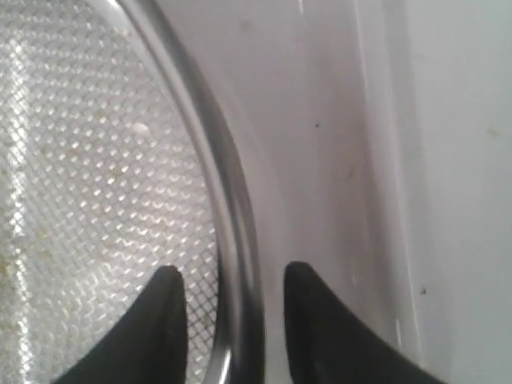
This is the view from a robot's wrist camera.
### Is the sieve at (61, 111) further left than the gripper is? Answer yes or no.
yes

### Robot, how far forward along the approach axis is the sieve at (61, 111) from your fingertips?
approx. 3.3 cm

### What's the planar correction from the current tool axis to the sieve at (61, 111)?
left 4.5 cm; up 4.8 cm

